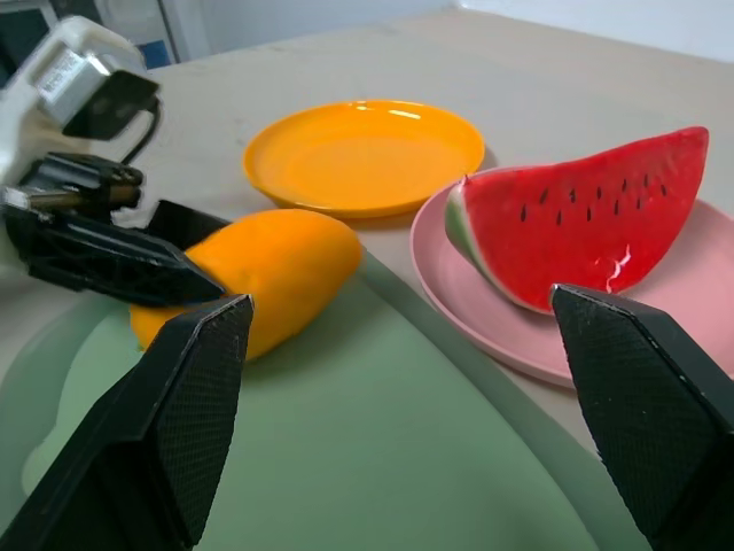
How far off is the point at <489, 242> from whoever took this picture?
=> 21.7 centimetres.
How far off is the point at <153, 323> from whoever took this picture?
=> 19.7 centimetres.
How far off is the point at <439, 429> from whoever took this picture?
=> 19.3 centimetres.
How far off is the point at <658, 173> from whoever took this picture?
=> 24.7 centimetres.
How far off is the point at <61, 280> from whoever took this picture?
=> 19.2 centimetres.
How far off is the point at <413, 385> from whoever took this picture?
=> 21.0 centimetres.
